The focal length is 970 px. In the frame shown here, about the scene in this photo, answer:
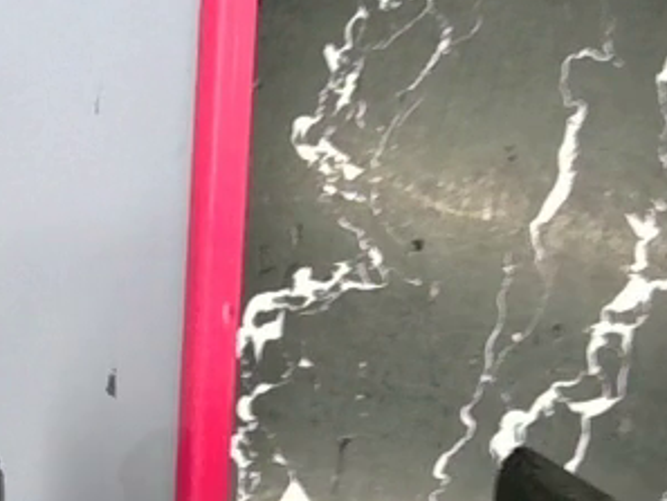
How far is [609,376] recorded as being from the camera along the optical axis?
0.385 m

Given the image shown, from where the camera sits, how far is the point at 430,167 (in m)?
0.378

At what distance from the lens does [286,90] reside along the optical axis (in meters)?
0.372

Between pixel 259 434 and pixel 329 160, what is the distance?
108 mm

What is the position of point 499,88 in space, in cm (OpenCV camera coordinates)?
(6.2, -6.0, 38.1)

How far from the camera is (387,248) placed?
1.233ft

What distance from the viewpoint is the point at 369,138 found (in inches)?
14.78

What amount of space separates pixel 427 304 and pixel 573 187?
72mm

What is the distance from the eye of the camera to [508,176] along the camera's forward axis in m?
0.381

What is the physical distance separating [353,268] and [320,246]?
0.051 feet

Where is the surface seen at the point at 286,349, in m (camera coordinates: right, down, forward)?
(-0.019, 0.038, 0.371)

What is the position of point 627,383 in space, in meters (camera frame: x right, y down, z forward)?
(0.114, 0.052, 0.386)

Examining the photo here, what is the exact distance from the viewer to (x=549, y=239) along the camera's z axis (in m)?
0.383

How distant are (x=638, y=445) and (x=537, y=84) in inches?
5.75

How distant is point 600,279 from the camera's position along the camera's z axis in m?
0.385

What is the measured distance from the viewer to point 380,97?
376 millimetres
